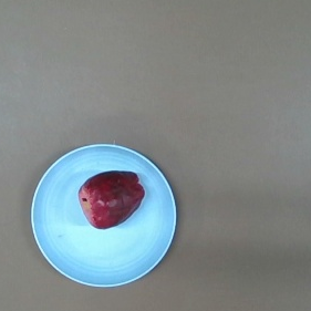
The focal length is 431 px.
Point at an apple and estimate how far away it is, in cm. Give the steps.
Pixel: (111, 198)
Endpoints: (82, 212), (141, 182)
Size in pixels = sqrt((141 - 82)^2 + (212 - 182)^2) = 66 px
True size: about 8.6 cm
Distance = focal length * true size / size in pixels = 431 * 8.6 / 66 = 56.2 cm
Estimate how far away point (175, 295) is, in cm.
62.9
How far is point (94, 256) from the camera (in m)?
0.61
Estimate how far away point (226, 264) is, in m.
0.62
